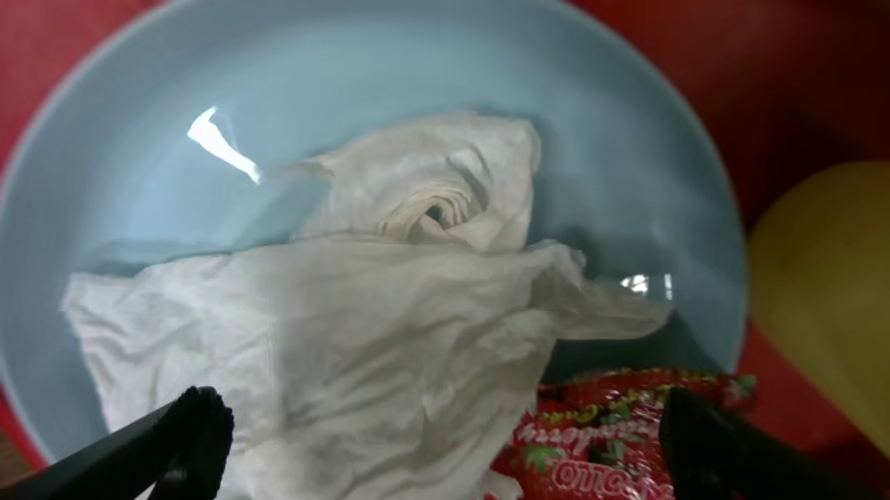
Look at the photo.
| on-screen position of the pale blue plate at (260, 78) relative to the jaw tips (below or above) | above |
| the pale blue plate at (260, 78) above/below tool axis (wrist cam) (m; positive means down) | -0.063 |
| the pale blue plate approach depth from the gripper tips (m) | 0.037 |
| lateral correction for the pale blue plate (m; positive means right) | -0.041 |
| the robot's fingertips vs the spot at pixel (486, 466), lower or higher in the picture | higher |
